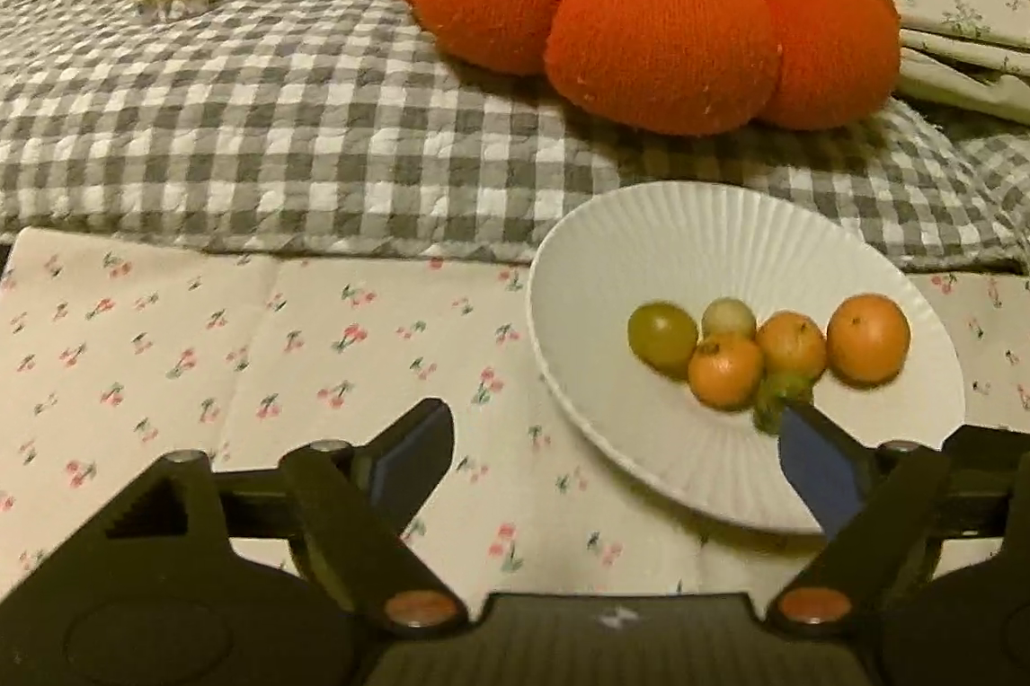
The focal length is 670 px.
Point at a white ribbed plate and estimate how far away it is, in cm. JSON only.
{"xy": [688, 244], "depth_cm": 35.0}
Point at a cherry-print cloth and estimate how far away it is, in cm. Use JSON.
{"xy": [109, 354], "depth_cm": 25.7}
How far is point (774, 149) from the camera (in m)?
0.406
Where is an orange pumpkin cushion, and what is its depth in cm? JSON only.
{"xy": [703, 30], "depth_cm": 32.8}
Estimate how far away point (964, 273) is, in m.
0.380
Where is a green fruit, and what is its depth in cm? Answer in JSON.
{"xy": [662, 333], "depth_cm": 28.8}
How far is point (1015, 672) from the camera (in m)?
0.044
